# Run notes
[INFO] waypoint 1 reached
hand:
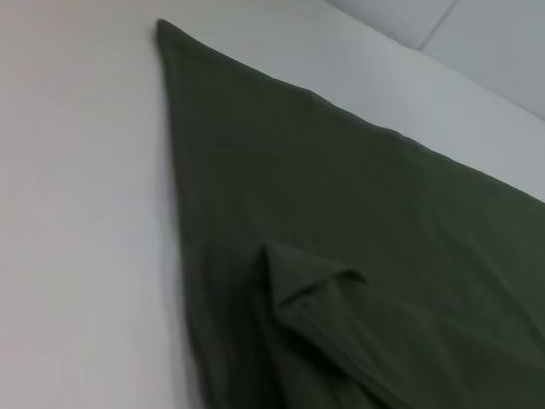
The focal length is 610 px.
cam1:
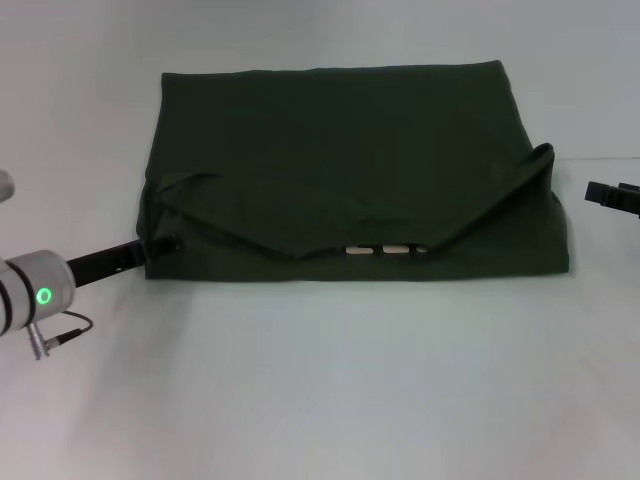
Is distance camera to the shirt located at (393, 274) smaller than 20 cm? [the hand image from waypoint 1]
No.
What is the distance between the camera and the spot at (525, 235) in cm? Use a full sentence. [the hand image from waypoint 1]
The spot at (525, 235) appears at a camera distance of 54.8 cm.
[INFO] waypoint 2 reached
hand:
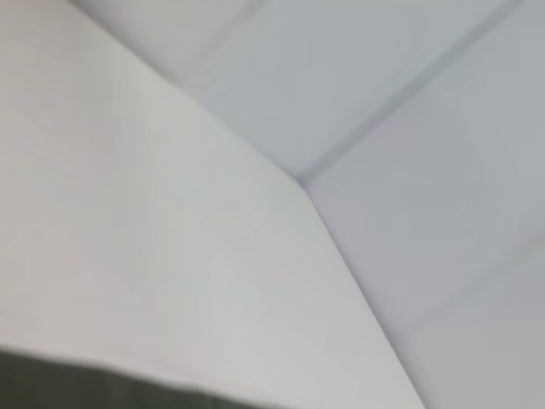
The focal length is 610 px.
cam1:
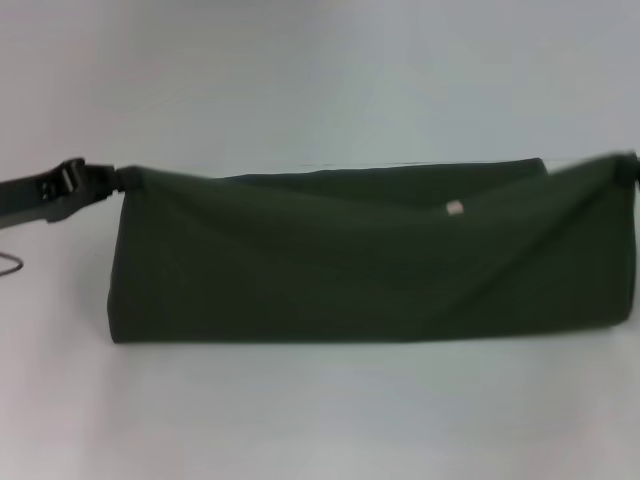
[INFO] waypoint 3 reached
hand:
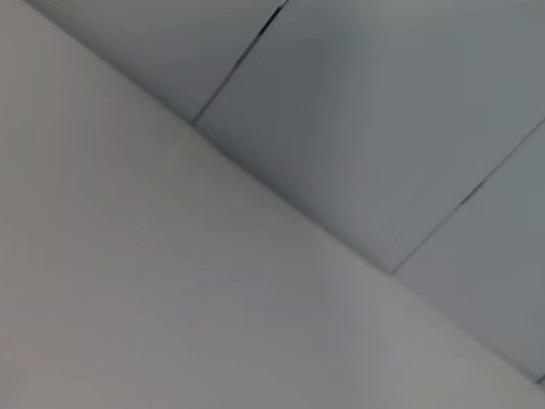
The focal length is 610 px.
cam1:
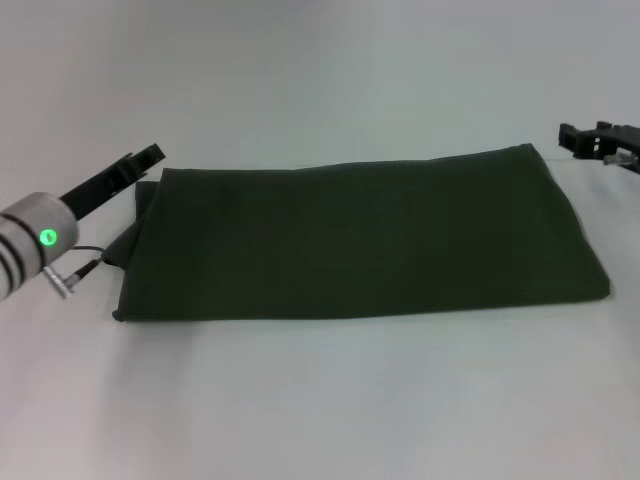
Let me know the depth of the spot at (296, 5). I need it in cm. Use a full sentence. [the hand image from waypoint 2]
Seen from the camera, the spot at (296, 5) lies at a depth of 94.0 cm.
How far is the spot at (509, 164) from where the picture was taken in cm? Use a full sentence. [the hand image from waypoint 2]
As far as I can tell, the spot at (509, 164) is 97.1 cm from the camera.
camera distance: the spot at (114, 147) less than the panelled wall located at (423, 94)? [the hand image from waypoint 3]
Yes.
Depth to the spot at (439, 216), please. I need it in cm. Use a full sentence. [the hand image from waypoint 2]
The spot at (439, 216) sits 100.9 cm from the camera.
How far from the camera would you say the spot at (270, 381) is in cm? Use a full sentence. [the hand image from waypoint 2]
The spot at (270, 381) lies at roughly 56.9 cm from the camera.
